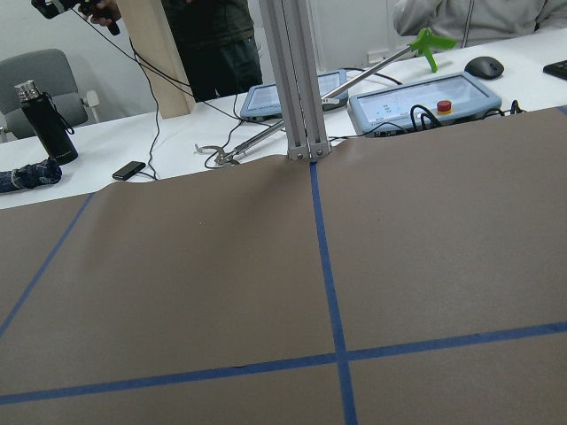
point [36, 252] depth estimate	61.6 centimeters
point [438, 374] or point [312, 288] farther away	Point [312, 288]
Euclidean point [451, 288]–point [36, 252]	57.9 centimeters
